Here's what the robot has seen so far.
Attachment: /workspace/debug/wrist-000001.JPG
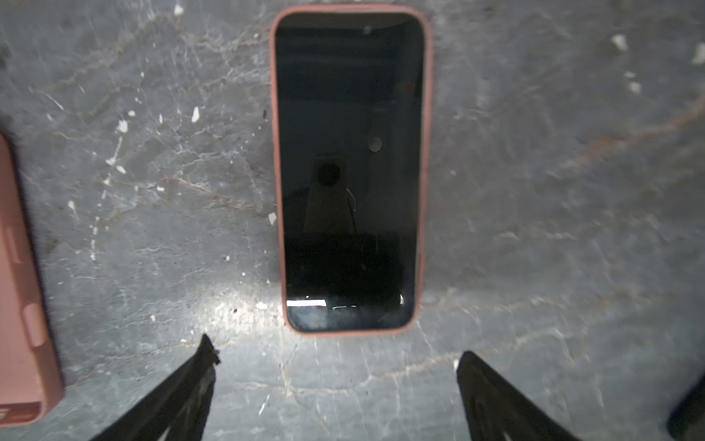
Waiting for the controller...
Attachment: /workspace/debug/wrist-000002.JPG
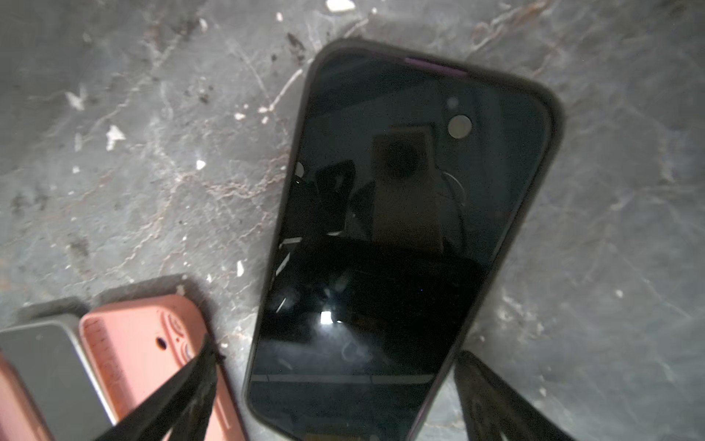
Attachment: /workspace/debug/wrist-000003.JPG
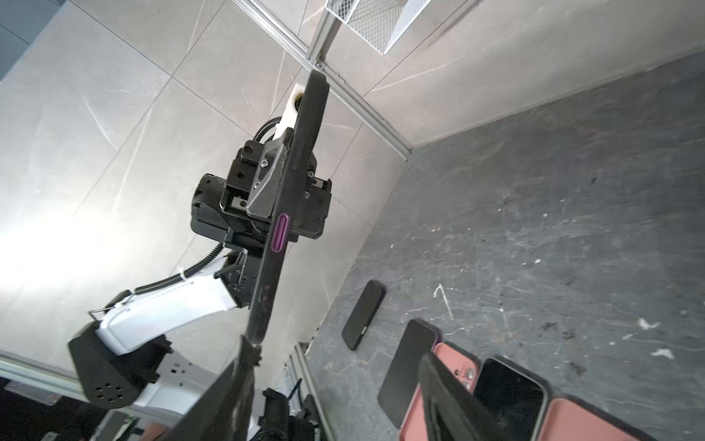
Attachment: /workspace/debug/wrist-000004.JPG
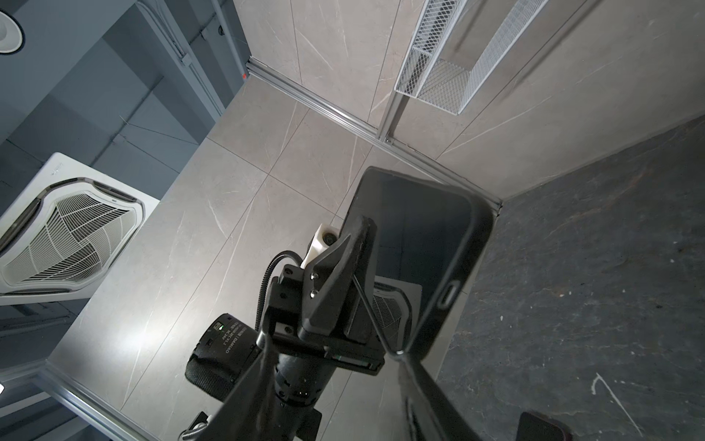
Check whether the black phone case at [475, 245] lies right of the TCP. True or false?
true
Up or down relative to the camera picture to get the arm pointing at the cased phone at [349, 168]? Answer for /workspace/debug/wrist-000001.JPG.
up
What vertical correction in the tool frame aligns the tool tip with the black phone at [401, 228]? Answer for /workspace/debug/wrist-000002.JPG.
up by 4.5 cm
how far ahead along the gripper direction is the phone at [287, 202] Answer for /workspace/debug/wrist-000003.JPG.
5.6 cm
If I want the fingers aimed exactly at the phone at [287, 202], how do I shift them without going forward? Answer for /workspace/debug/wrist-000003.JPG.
left by 2.4 cm, up by 3.8 cm
